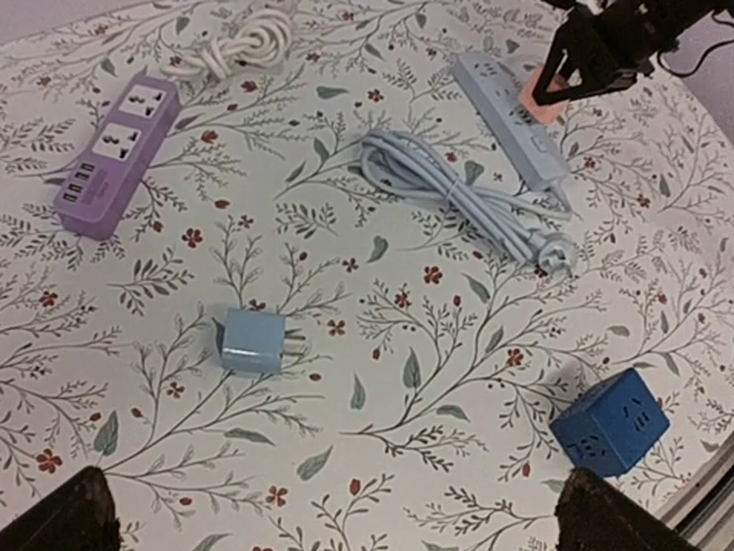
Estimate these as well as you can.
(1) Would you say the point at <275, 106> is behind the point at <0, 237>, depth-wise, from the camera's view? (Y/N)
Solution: Y
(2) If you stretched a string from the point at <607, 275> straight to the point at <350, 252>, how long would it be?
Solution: They're about 24.8cm apart.
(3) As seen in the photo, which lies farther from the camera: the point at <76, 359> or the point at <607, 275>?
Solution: That would be the point at <607, 275>.
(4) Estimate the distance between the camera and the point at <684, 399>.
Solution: That's 42.6cm.
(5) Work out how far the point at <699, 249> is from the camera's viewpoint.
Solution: Roughly 51.0cm from the viewpoint.
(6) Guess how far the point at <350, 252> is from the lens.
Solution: Depth: 42.6cm.
